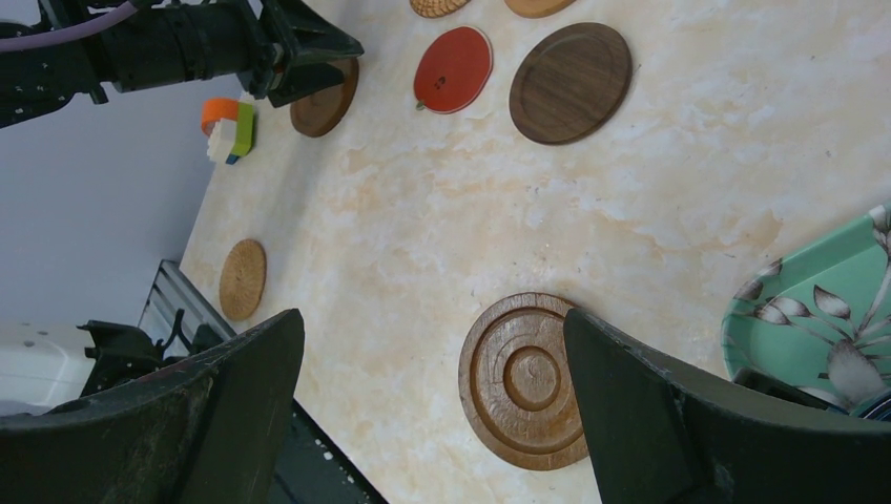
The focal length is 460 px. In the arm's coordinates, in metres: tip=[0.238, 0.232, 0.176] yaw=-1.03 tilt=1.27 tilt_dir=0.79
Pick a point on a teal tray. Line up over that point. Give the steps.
Teal tray: at (830, 305)
Spot straight below the gripper: (605, 355)
Gap right in the picture ≈ 0.110 m
Gap up in the picture ≈ 0.016 m
Picture right, in the arm's axes = (cos(yaw), sin(yaw)) = (cos(-1.03), sin(-1.03)) = (0.515, -0.857)
Picture up, in the arm's axes = (-sin(yaw), cos(yaw)) = (0.857, 0.515)
Move = gap right × picture right + gap up × picture up = 0.110 × (0.515, -0.857) + 0.016 × (0.857, 0.515) = (0.070, -0.086) m
New position = tip + move = (0.238, 0.232) + (0.070, -0.086) = (0.308, 0.146) m
Length of the move = √(0.070² + (-0.086)²) = 0.111 m
Lined up before moving (within 0.02 m)? 0.111 ≥ 0.02, so no
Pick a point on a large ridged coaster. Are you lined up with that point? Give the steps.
Large ridged coaster: at (531, 378)
Spot straight below the gripper: (605, 355)
Gap right in the picture ≈ -0.048 m
Gap up in the picture ≈ -0.012 m
Picture right, in the arm's axes = (cos(yaw), sin(yaw)) = (cos(-1.03), sin(-1.03)) = (0.515, -0.857)
Picture up, in the arm's axes = (-sin(yaw), cos(yaw)) = (0.857, 0.515)
Move = gap right × picture right + gap up × picture up = -0.048 × (0.515, -0.857) + (-0.012) × (0.857, 0.515) = (-0.035, 0.035) m
New position = tip + move = (0.238, 0.232) + (-0.035, 0.035) = (0.203, 0.267) m
Length of the move = √((-0.035)² + 0.035²) = 0.049 m
Lined up (within 0.02 m)? 0.049 ≥ 0.02, so no
